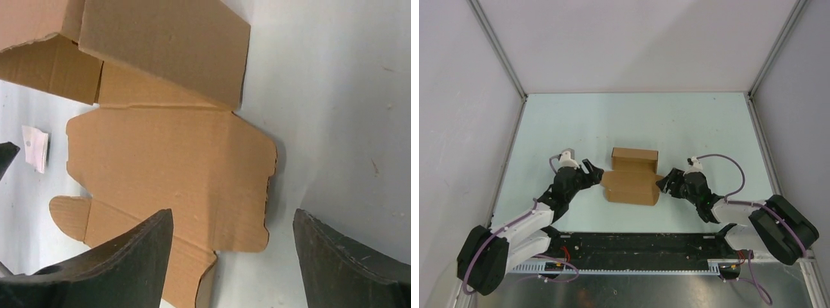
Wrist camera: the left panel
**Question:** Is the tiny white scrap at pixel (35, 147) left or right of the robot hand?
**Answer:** Easy: left.

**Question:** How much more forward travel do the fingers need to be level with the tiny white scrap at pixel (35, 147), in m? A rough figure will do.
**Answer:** 0.21 m.

